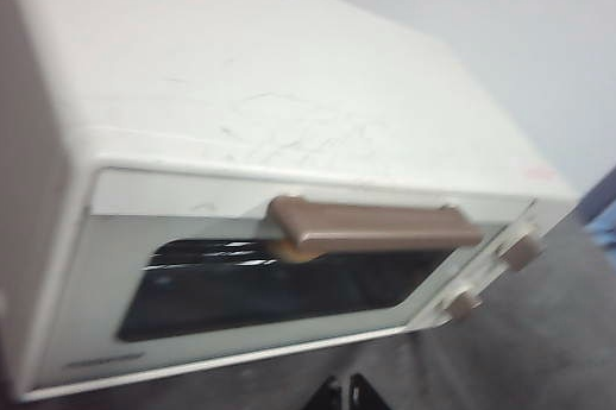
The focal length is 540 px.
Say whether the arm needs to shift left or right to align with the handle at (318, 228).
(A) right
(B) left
B
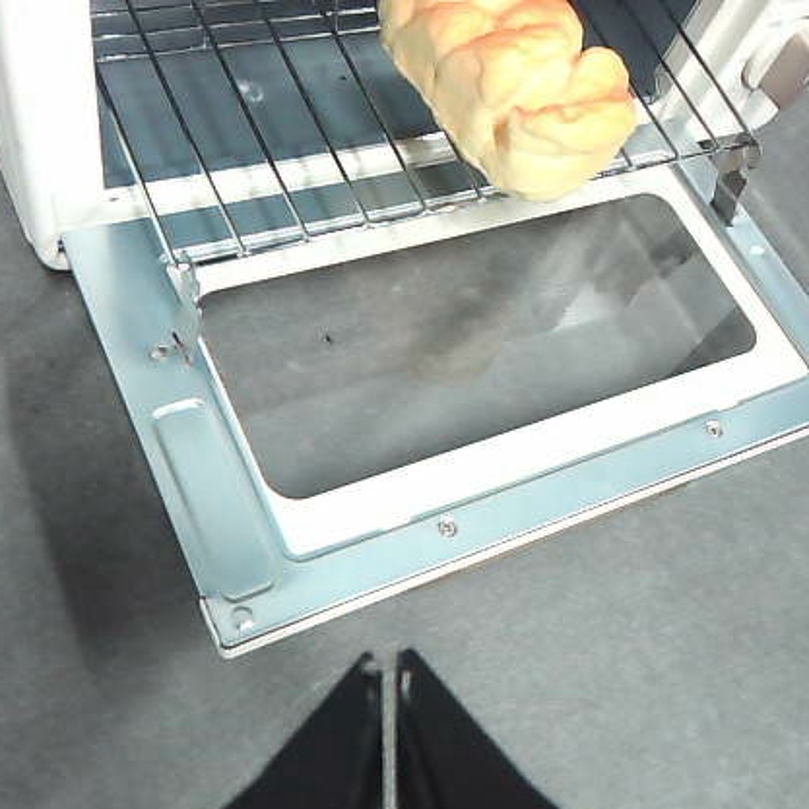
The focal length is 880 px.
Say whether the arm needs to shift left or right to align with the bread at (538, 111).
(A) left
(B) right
B
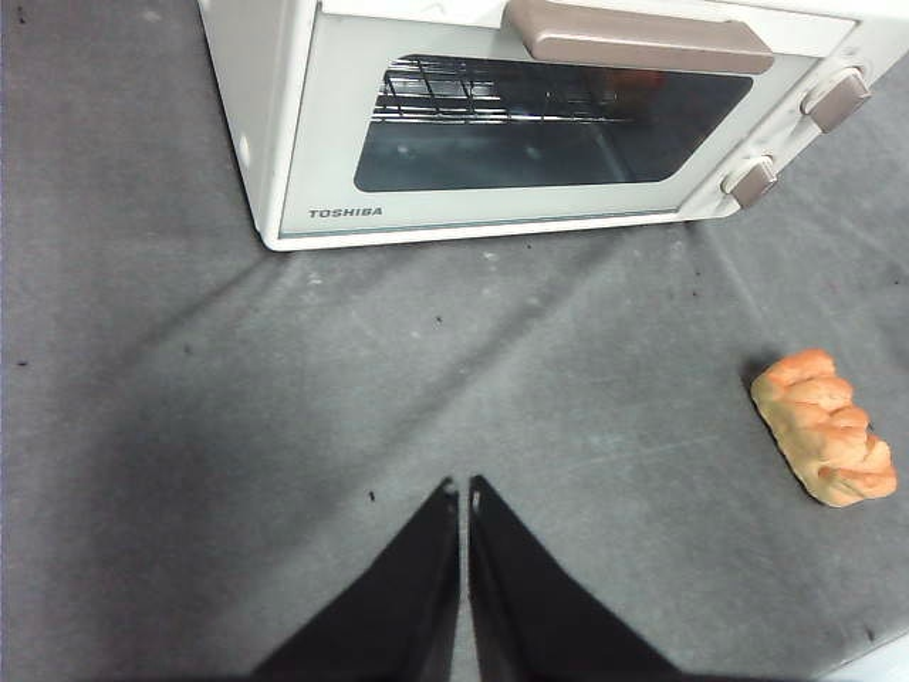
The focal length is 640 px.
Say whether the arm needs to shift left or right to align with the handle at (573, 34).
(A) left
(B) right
B
